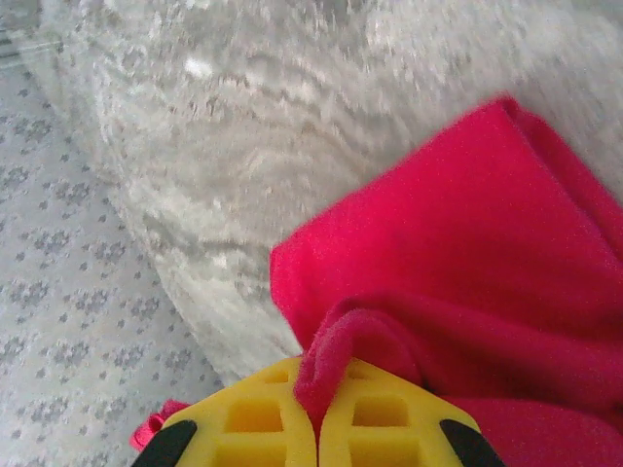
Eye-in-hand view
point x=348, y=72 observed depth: 16 cm
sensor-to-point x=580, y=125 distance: 11 cm
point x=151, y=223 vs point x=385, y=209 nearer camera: point x=385, y=209
